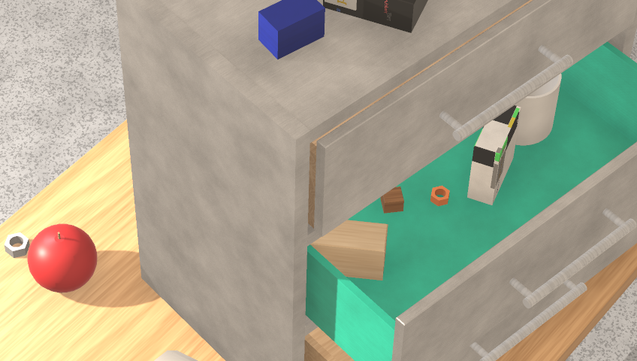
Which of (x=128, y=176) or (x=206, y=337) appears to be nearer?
(x=206, y=337)

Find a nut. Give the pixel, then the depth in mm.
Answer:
(439, 199), 1919 mm

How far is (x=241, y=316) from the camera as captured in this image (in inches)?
74.46

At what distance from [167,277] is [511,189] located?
1.331 ft

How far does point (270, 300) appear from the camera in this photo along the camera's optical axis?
1.810 m

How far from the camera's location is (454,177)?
1.954m

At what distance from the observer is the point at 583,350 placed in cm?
277.5

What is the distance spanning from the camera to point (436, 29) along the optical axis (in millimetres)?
1675

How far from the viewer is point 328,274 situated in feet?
5.702

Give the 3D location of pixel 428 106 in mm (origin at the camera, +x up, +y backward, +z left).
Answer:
(72, -1691, -106)

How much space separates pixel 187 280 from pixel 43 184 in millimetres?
1067

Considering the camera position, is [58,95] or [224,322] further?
[58,95]

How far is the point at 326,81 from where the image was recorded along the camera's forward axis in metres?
1.628

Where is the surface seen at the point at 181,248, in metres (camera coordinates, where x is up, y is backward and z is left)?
(-0.075, -1.925, 0.151)

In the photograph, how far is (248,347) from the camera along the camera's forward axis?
192.3 cm

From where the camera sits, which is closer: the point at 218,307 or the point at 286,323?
the point at 286,323

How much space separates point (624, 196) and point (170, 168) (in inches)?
19.00

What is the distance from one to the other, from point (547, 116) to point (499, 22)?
27.7 centimetres

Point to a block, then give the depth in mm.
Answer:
[393,201], 1905 mm
